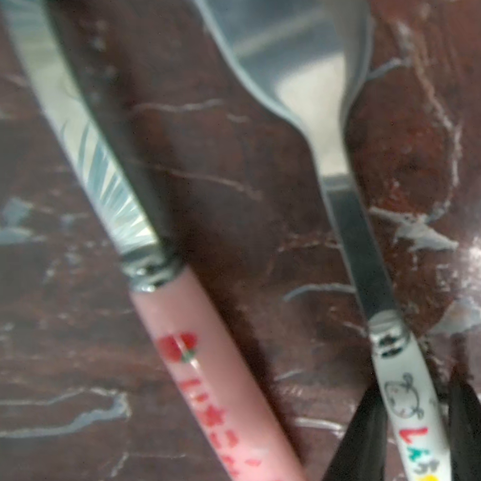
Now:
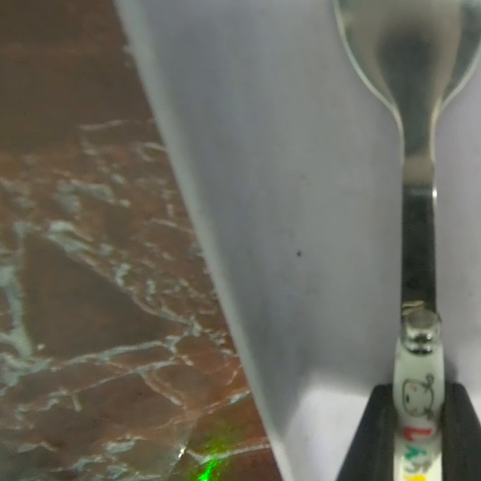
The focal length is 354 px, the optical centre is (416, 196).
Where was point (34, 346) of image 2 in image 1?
out of view
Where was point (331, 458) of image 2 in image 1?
out of view
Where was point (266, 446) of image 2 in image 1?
out of view
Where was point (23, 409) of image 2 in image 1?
out of view
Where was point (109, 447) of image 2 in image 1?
out of view
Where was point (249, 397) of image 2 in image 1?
out of view
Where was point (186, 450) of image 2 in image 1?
out of view
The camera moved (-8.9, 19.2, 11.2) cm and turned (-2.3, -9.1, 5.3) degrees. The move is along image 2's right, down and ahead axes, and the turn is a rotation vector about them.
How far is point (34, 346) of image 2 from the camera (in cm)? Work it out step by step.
Match in image 1: out of view, so can't triangulate
Estimated depth ≈ 10.1 cm
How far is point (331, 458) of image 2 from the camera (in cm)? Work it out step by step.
Match in image 1: out of view, so can't triangulate
Estimated depth ≈ 11.7 cm
